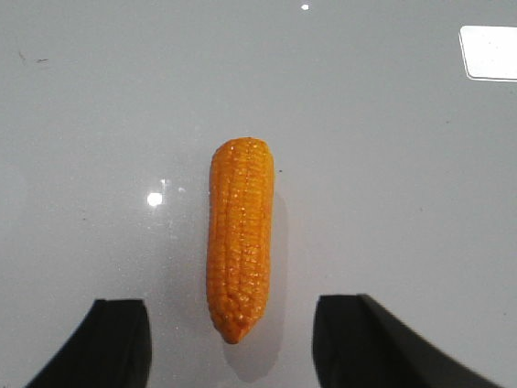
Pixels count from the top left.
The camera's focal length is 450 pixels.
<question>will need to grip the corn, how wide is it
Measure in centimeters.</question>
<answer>3.7 cm</answer>
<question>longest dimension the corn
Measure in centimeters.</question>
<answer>13.1 cm</answer>
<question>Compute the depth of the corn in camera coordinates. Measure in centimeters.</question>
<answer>28.9 cm</answer>
